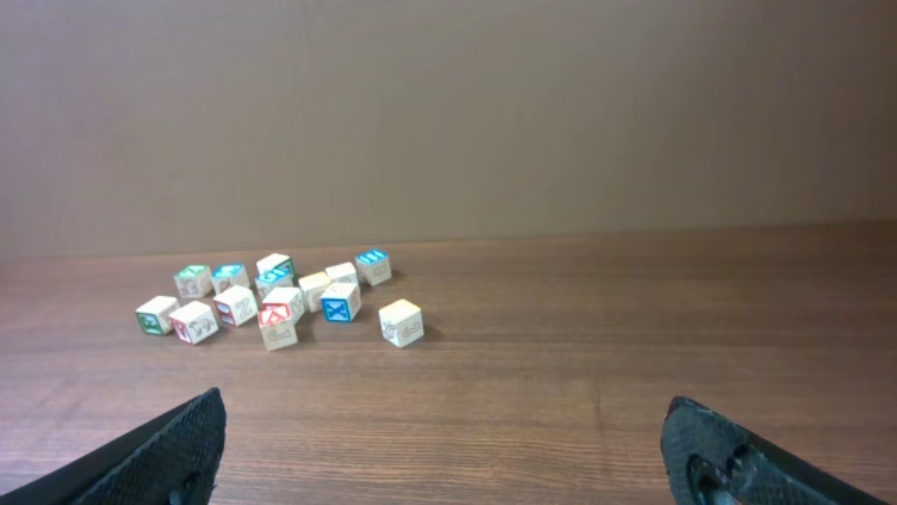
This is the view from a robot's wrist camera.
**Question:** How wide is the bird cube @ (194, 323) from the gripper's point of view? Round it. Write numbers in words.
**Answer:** Four centimetres

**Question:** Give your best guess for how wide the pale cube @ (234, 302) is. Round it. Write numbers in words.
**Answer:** Four centimetres

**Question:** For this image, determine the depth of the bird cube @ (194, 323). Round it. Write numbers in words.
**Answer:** Forty-five centimetres

